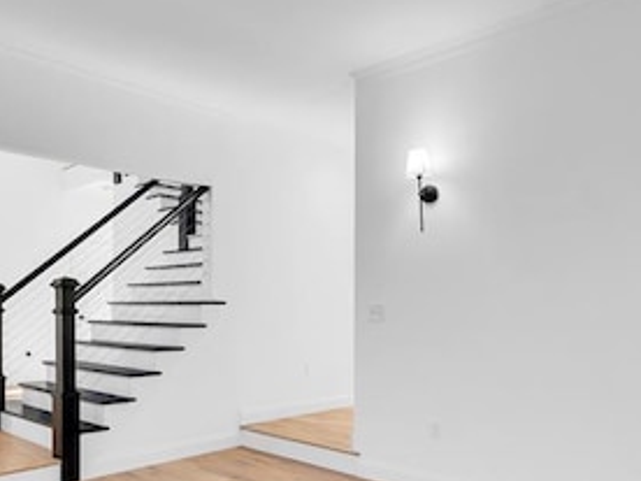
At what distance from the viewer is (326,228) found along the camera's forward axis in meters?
5.96

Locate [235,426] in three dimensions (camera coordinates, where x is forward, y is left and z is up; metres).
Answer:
(4.89, 0.72, -1.54)

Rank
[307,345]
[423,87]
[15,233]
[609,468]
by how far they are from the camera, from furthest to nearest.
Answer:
1. [15,233]
2. [307,345]
3. [423,87]
4. [609,468]

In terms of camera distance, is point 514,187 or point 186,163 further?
point 186,163

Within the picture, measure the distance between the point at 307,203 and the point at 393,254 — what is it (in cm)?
177

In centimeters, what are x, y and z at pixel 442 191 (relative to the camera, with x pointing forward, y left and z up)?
(403, -70, 27)

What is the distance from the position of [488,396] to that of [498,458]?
357mm

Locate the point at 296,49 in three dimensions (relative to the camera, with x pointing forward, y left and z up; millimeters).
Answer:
(4032, 194, 1160)

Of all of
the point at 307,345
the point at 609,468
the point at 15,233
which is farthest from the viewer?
the point at 15,233

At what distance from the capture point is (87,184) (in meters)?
7.97

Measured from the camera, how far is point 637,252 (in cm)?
333

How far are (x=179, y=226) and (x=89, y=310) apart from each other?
1.90 meters

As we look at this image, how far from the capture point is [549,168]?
364cm

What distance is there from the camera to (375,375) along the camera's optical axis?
13.7 feet

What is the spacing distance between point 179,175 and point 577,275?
2756 millimetres

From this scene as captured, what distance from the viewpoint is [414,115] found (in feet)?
13.9

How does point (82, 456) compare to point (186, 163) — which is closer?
point (82, 456)

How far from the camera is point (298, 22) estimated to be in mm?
3665

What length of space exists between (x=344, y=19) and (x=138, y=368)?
279cm

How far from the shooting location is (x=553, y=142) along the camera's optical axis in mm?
3636

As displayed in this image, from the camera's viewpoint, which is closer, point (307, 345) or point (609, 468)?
point (609, 468)

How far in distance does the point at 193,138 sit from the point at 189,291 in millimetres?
1313

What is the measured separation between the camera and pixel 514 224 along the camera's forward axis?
12.2 feet
